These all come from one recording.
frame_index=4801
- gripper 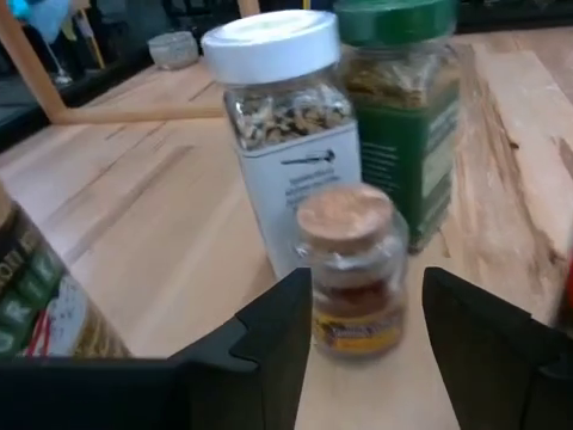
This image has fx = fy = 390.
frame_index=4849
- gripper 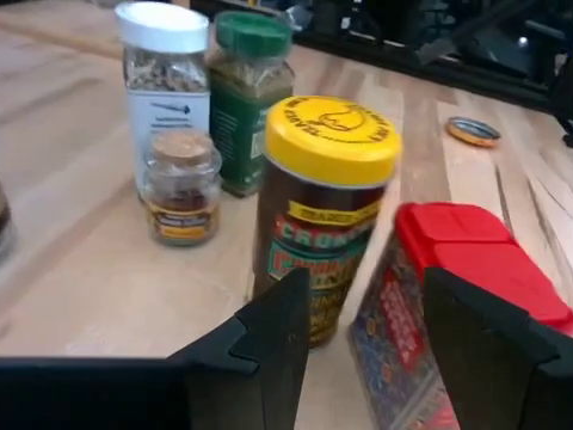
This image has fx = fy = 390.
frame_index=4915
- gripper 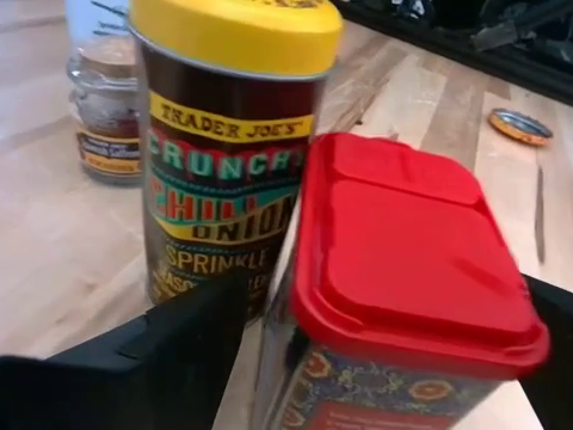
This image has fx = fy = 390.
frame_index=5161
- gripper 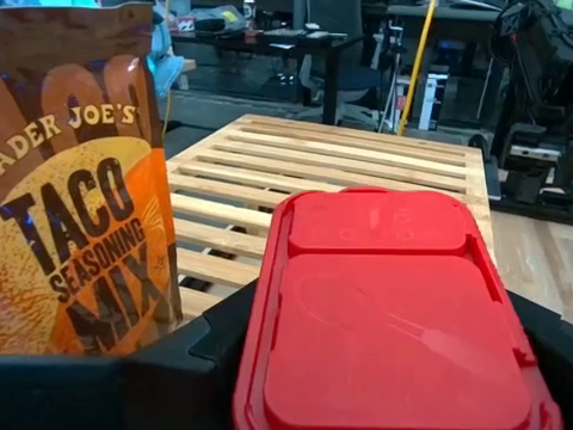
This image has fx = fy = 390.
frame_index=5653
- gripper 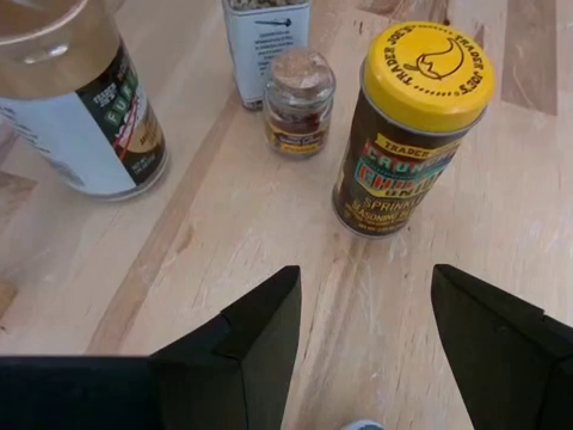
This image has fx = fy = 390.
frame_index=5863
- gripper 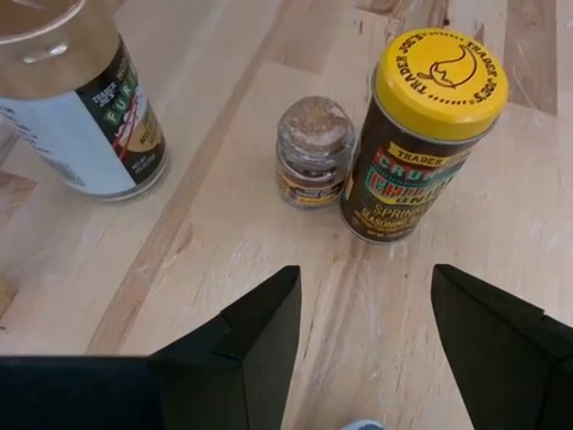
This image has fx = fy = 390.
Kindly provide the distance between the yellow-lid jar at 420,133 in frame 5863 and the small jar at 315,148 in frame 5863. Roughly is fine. Around 61 millimetres, point to point.
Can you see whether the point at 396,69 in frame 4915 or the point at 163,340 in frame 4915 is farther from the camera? The point at 396,69 in frame 4915 is more distant.
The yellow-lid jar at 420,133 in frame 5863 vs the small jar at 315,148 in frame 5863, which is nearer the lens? The yellow-lid jar, it seems.
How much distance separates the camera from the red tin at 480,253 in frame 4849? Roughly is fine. About 132 millimetres from the camera.
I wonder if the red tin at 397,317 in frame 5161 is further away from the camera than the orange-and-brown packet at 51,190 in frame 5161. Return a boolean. false
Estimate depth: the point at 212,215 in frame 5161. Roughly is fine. The camera is 249 millimetres from the point at 212,215 in frame 5161.
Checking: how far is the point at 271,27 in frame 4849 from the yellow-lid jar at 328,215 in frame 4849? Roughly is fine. I get 144 millimetres.
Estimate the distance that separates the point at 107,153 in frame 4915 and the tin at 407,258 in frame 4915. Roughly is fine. Roughly 166 millimetres in a straight line.
